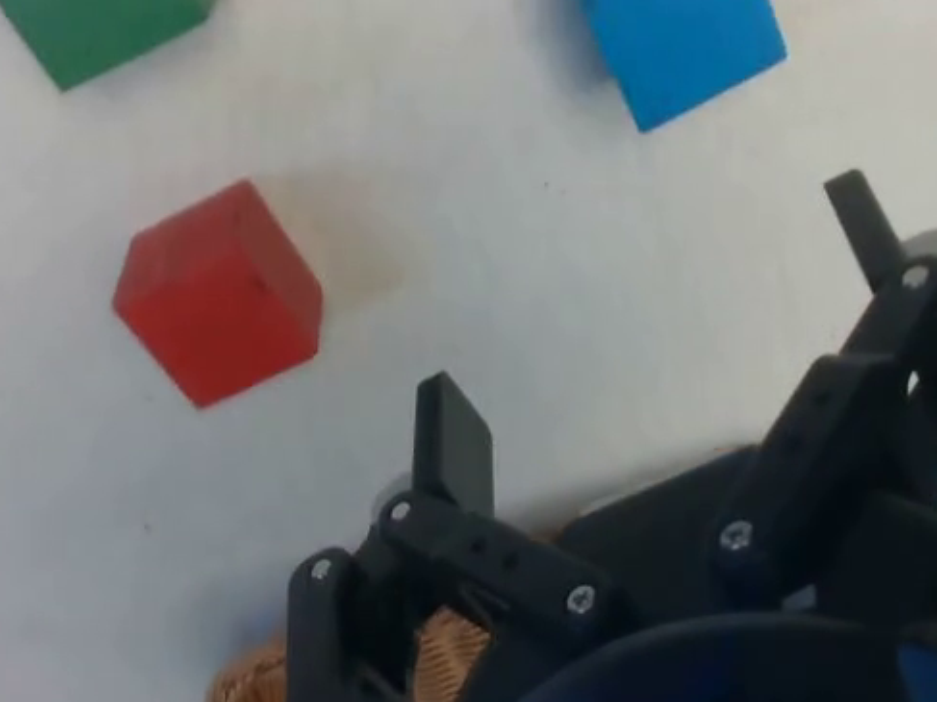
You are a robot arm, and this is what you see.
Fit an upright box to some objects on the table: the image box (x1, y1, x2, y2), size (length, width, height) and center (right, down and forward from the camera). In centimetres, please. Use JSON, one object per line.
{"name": "red cube", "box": [114, 181, 323, 408], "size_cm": [5.1, 5.1, 5.1], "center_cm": [-8.5, -2.2, 41.9]}

